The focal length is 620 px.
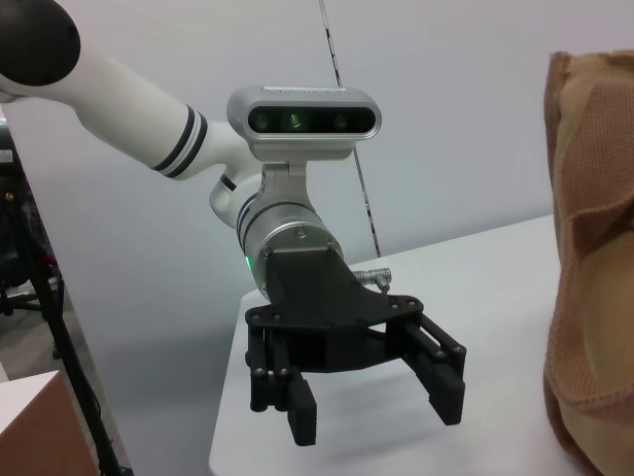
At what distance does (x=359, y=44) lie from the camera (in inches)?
30.79

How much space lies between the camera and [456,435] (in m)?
0.416

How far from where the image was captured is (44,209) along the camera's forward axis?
2.652ft

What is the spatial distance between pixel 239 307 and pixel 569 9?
0.569 m

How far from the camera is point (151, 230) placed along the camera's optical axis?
82.2 cm

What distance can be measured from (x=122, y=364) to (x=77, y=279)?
132mm

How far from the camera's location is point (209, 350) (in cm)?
86.2

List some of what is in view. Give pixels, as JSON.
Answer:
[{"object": "brown box", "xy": [29, 431]}, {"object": "bag", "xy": [594, 245]}]

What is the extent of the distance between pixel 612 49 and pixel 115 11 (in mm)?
618

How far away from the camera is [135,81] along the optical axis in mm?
494

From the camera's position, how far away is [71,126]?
2.581 feet

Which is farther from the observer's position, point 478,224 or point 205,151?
point 478,224

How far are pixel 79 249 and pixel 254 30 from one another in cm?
36.1

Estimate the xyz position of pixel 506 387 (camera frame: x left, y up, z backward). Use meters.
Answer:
(-0.138, -0.109, -0.454)

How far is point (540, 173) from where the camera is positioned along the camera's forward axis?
82.4cm

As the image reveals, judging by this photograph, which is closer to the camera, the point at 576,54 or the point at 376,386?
the point at 376,386

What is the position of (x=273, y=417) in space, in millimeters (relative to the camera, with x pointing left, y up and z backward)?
(35, -142, -497)

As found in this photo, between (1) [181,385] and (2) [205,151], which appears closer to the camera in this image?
(2) [205,151]
